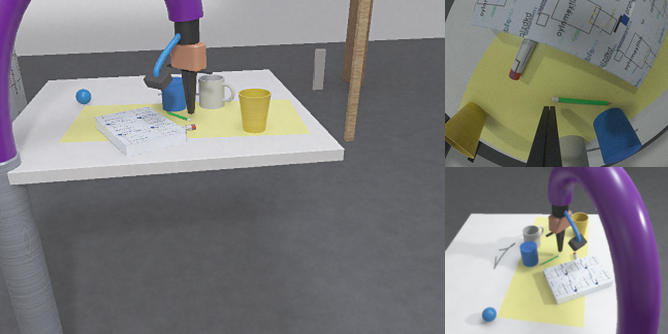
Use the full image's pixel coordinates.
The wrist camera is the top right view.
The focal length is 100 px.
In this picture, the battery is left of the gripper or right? Going by the photo, left.
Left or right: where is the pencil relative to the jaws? Right.
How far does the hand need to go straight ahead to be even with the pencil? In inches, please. 0.6 inches.
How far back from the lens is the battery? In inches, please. About 4.0 inches from the camera.
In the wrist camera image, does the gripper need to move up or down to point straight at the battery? Shift up, then it points at the battery.
